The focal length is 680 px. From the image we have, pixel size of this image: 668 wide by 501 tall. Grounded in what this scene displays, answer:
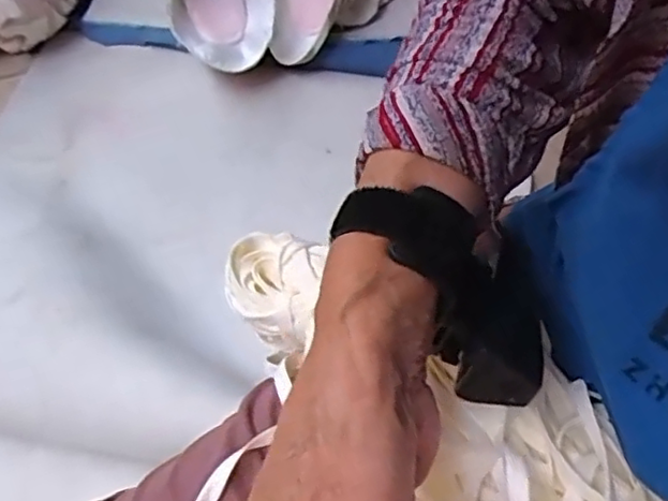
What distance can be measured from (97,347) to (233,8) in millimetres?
585

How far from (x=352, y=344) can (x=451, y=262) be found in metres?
0.05

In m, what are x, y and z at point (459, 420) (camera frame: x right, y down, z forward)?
(0.055, 0.073, 0.289)

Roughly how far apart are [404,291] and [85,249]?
711mm

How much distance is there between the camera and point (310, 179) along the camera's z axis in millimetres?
990

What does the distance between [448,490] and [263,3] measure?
943mm

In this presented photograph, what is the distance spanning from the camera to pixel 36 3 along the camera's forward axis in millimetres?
1161

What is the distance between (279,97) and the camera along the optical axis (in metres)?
1.04

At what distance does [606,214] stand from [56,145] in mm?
953

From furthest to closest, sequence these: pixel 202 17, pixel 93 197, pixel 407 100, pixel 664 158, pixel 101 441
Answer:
pixel 202 17, pixel 93 197, pixel 101 441, pixel 407 100, pixel 664 158

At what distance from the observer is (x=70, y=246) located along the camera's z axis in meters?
0.87

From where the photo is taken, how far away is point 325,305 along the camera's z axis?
0.24 metres

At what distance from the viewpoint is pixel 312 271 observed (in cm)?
35.9

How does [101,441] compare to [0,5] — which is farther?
[0,5]

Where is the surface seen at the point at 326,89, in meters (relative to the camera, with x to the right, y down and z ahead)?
(-0.009, -0.249, 1.046)

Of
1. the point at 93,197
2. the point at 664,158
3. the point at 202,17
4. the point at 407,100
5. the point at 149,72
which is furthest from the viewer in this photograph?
the point at 149,72

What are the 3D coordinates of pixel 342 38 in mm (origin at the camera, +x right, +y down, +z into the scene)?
(16, -339, 1074)

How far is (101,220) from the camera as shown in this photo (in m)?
0.92

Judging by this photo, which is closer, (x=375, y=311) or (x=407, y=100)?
(x=375, y=311)

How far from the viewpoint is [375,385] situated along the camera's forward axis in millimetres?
214

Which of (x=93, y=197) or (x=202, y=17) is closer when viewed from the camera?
(x=93, y=197)

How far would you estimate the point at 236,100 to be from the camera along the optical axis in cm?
104.0

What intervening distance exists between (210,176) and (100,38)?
0.40 metres
